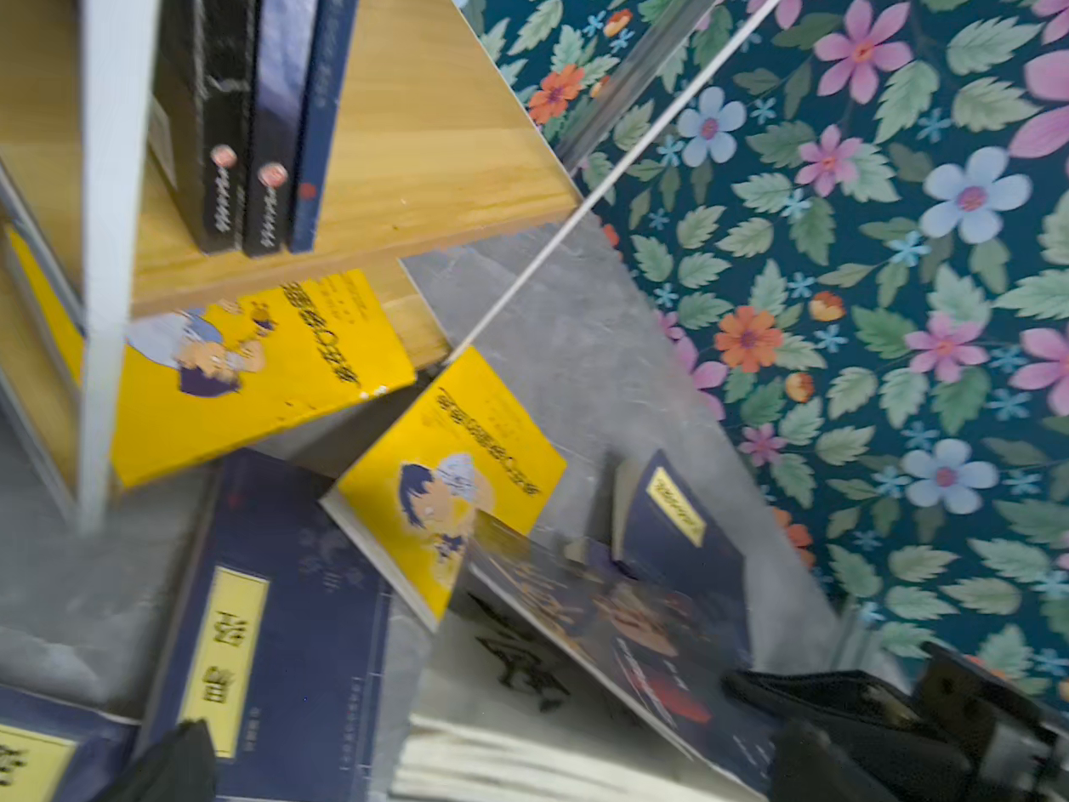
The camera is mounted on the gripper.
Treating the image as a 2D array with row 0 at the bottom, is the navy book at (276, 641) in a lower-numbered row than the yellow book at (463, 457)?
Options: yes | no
yes
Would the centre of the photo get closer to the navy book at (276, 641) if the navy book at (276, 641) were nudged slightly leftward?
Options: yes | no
no
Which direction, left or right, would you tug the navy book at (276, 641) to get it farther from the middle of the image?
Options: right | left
left
